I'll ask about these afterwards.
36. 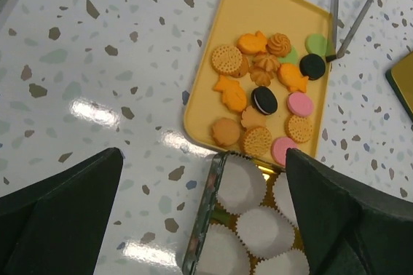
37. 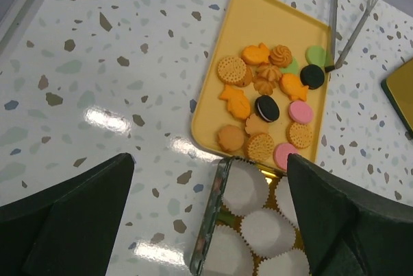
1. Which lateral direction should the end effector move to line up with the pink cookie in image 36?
right
